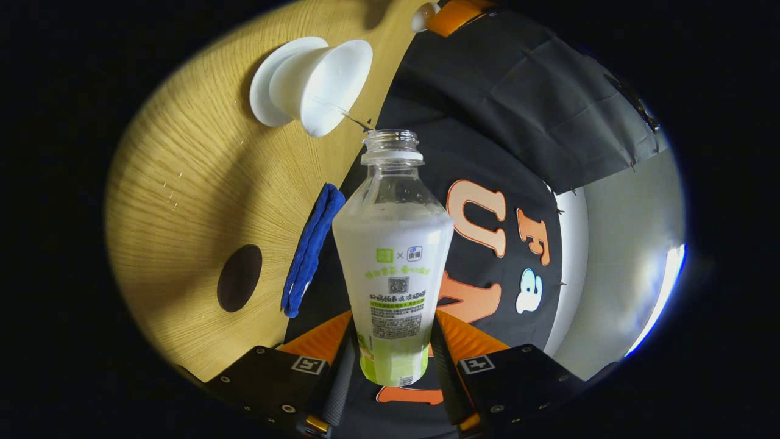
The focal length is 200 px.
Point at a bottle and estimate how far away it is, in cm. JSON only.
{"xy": [393, 223], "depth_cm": 7.4}
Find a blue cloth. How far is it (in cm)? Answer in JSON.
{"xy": [309, 249], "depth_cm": 39.3}
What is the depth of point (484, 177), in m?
0.765
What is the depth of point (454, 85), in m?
0.585
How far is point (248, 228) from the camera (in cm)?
15.8
